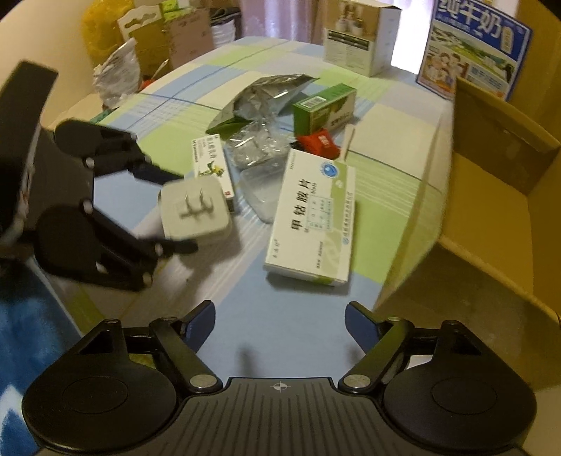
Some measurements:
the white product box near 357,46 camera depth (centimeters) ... 44.7
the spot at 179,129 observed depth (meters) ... 0.390
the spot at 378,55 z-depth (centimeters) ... 45.6
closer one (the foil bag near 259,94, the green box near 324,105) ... green box
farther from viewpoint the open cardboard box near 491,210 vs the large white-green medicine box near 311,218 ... open cardboard box
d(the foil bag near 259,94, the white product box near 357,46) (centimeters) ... 30.4
